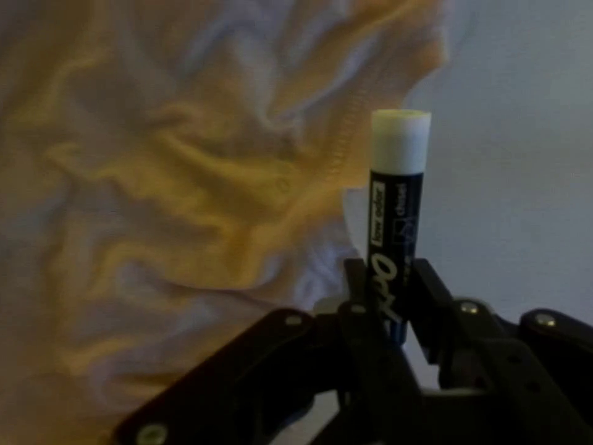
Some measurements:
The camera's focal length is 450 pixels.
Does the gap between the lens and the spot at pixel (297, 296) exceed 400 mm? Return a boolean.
false
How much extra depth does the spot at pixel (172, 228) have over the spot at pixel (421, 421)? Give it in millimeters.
161
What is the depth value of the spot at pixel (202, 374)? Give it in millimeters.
98
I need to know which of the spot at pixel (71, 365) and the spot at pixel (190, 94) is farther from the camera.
spot at pixel (71, 365)
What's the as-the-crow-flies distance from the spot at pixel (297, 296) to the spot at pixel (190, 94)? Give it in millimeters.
115
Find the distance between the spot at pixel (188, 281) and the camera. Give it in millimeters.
243
